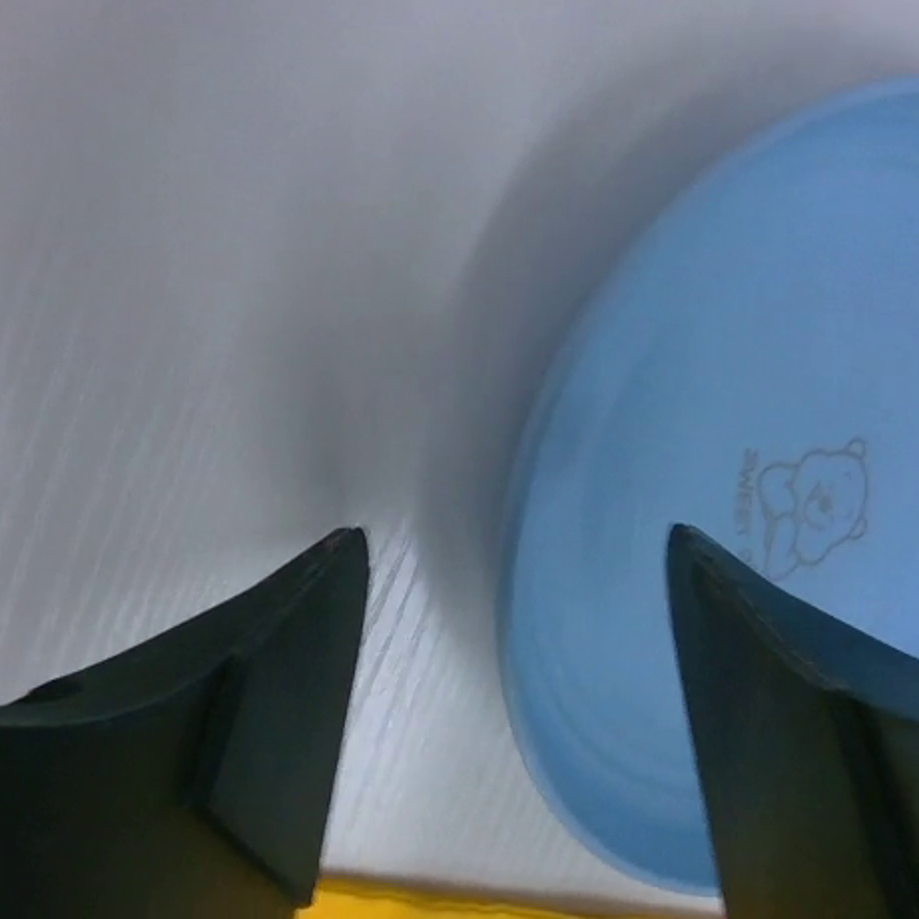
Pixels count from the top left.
how far till the fingertips are even with the plate located at column 854, row 365
I need it in centimetres. Leave out the unit. -> 6.1
Which direction, left or right, aligns the end effector with the plate located at column 854, row 365? -> right
